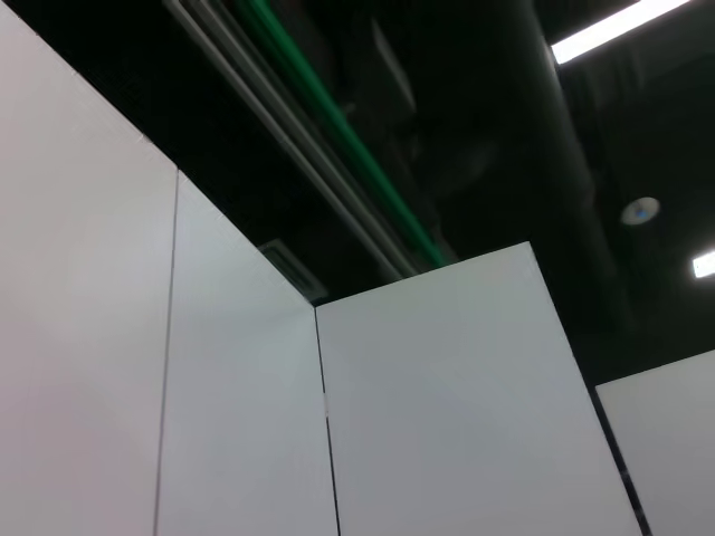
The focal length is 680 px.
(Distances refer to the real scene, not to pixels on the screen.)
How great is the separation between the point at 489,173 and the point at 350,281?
0.993 meters

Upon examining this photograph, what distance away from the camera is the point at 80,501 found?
0.551 metres

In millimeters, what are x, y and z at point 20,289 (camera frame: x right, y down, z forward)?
(-270, 15, 563)

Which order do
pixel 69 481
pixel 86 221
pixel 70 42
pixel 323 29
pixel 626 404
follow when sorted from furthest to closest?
pixel 323 29 > pixel 70 42 > pixel 626 404 > pixel 86 221 > pixel 69 481

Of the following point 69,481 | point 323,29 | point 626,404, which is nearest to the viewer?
point 69,481

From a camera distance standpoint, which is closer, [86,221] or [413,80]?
[86,221]

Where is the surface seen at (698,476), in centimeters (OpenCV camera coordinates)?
(73.6, 43.4, 145.1)

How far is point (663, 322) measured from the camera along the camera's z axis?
5.224m

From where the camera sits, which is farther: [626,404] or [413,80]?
[413,80]

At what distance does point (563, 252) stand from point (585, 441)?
3.678m

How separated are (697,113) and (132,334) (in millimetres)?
3862

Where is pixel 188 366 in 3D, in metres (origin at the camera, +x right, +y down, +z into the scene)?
(-0.182, 0.107, 0.765)

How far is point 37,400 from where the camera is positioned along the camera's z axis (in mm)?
540

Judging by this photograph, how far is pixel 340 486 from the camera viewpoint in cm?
102.7

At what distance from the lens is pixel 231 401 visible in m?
0.836

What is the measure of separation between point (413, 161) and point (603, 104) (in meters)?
1.062

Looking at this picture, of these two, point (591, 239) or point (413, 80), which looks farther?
point (591, 239)

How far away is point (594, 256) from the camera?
180.42 inches

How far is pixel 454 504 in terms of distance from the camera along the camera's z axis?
968 millimetres

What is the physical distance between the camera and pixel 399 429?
1.053 metres

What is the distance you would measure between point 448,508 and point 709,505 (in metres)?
0.763

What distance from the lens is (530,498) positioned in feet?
3.101

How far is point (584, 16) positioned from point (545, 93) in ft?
1.254
